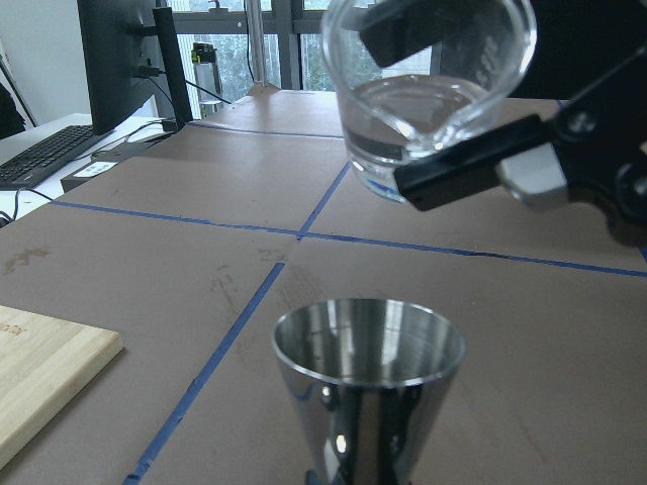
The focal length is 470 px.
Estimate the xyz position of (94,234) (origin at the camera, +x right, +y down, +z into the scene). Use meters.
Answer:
(-0.297, -0.013, 0.607)

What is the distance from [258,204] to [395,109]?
0.551 metres

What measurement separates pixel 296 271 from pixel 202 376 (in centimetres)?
17.0

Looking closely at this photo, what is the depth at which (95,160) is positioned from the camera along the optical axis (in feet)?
3.176

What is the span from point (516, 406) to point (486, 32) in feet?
0.987

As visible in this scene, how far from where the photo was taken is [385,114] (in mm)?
131

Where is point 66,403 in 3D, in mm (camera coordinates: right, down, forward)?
(-199, 122, 362)

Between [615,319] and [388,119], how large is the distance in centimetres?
40.7

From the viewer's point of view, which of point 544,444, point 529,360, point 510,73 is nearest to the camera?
point 510,73

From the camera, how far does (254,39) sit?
4.116 ft

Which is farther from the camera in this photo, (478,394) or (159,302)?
(159,302)

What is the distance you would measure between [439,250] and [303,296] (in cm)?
17.7

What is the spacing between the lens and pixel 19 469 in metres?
0.316

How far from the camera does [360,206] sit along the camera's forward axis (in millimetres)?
660

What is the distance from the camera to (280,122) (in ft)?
3.410

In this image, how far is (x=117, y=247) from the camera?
1.901 feet

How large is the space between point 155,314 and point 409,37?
1.292 ft

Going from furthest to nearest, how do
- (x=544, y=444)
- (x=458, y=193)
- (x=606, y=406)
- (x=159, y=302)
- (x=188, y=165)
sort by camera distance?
(x=188, y=165)
(x=159, y=302)
(x=606, y=406)
(x=544, y=444)
(x=458, y=193)

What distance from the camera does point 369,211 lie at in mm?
646

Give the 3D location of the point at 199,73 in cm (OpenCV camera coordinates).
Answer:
(-34.0, -47.1, 128.5)

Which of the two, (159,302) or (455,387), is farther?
(159,302)

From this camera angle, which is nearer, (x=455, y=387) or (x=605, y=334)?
(x=455, y=387)

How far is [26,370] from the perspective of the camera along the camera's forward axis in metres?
0.374
